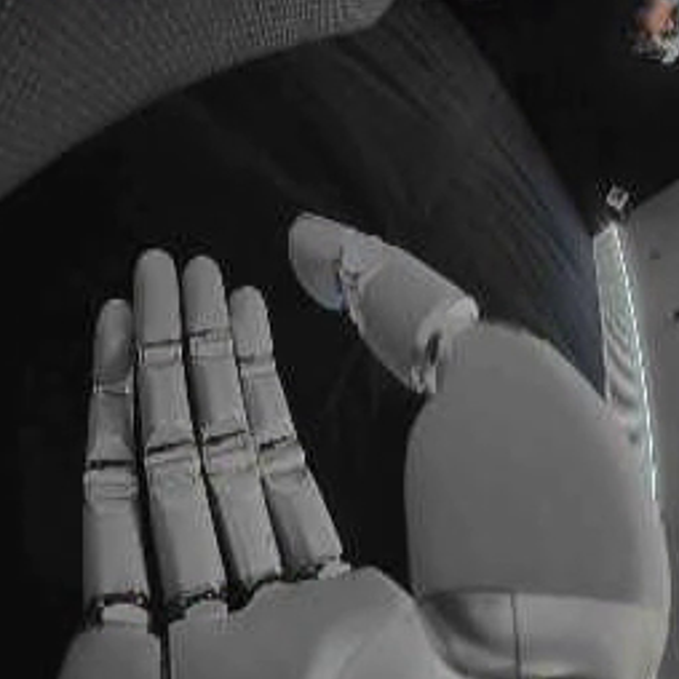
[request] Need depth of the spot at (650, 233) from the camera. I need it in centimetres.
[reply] 199.5
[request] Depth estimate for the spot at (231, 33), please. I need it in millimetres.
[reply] 319
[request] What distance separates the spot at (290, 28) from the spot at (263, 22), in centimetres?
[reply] 7.4
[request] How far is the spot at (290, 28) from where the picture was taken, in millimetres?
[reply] 411
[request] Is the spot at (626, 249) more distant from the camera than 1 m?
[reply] Yes.
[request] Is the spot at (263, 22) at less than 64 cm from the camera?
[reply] Yes.
